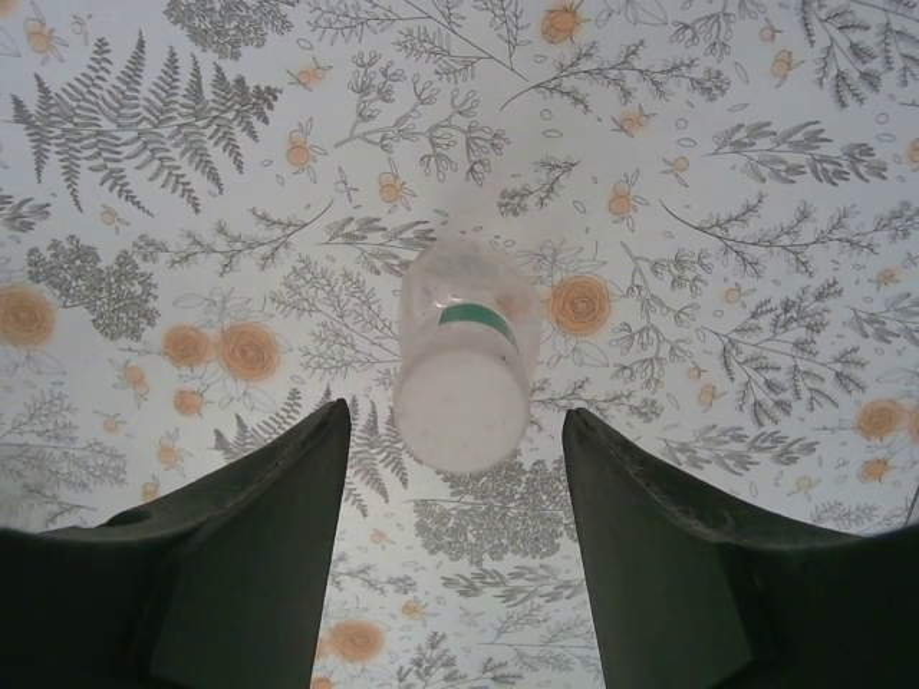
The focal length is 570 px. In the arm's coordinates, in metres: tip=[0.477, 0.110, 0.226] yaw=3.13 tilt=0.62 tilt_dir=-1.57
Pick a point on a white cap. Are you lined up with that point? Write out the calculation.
White cap: at (460, 409)
Spot straight below the gripper: (456, 404)
Gap right in the picture ~ 0.001 m
Gap up in the picture ~ -0.002 m
Picture right, in the arm's axes = (cos(yaw), sin(yaw)) = (cos(3.13), sin(3.13)) = (-1.000, 0.012)
Picture up, in the arm's axes = (-sin(yaw), cos(yaw)) = (-0.012, -1.000)
Move = gap right * picture right + gap up * picture up = 0.001 * (-1.000, 0.012) + (-0.002) * (-0.012, -1.000) = (-0.001, 0.002) m
Goal = tip + move = (0.477, 0.110) + (-0.001, 0.002) = (0.476, 0.112) m
Distance to move = sqrt((-0.001)**2 + 0.002**2) = 0.002 m
Lined up (within 0.02 m)? 0.002 < 0.02, so yes
